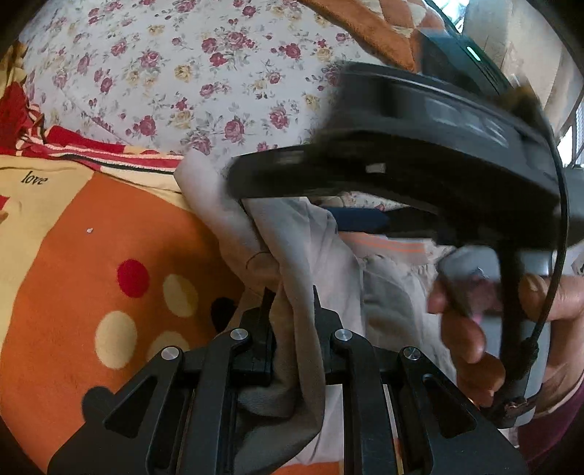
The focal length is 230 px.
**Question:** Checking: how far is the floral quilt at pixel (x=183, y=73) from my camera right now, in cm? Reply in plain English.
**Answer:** The floral quilt at pixel (x=183, y=73) lies at roughly 19.6cm from the camera.

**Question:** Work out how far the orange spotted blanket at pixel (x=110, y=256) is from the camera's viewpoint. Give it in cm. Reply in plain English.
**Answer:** Measured from the camera, the orange spotted blanket at pixel (x=110, y=256) is 13.6cm away.

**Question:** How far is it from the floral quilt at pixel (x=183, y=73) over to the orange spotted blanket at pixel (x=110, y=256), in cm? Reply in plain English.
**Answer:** The floral quilt at pixel (x=183, y=73) and the orange spotted blanket at pixel (x=110, y=256) are 22.3cm apart.

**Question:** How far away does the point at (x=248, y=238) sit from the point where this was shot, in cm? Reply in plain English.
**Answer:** The point at (x=248, y=238) appears at a camera distance of 11.8cm.

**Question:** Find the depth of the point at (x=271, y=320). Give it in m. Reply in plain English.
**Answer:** In this image, the depth of the point at (x=271, y=320) is roughly 0.089m.

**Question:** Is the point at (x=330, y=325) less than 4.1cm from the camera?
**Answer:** no

